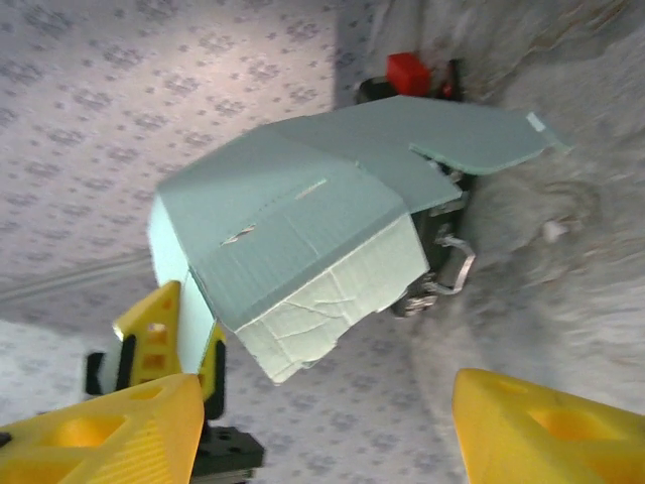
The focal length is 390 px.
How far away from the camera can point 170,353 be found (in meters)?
0.189

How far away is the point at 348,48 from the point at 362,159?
489mm

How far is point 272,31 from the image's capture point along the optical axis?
57.9cm

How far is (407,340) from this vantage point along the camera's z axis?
2.560 feet

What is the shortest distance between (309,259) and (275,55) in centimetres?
52.9

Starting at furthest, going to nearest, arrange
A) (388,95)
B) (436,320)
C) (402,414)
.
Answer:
(402,414) > (436,320) > (388,95)

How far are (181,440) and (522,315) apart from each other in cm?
40.4

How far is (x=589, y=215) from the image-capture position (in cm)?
29.9

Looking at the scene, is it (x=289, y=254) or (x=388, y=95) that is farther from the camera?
(x=388, y=95)

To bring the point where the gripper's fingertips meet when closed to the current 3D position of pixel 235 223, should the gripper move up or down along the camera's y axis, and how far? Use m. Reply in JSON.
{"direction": "up", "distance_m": 0.046}

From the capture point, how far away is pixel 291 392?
31.60 inches

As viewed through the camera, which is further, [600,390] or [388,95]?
[388,95]

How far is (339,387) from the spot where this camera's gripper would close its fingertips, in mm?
763

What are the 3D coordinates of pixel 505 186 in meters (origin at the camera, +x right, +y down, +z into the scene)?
(0.178, -0.055, 0.384)

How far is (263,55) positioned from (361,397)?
65.7cm

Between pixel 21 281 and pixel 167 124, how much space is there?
549 millimetres

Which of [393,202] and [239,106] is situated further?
[239,106]

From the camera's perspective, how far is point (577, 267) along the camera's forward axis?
323 millimetres

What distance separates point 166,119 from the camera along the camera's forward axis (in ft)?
2.135

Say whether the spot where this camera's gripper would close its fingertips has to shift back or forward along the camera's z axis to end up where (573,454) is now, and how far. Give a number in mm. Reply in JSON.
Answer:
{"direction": "back", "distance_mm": 36}

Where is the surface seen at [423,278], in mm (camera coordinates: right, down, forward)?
(136, 49, 535)

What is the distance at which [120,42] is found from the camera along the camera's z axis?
1.734ft

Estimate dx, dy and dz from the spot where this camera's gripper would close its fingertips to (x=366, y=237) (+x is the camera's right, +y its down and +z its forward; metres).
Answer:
(0.019, -0.038, 0.095)

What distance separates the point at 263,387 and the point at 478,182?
0.603m

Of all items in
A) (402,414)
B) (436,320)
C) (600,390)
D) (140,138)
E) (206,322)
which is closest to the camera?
(206,322)

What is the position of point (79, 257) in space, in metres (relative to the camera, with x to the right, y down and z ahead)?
(-0.548, 0.034, 0.874)

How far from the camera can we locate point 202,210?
0.239 meters
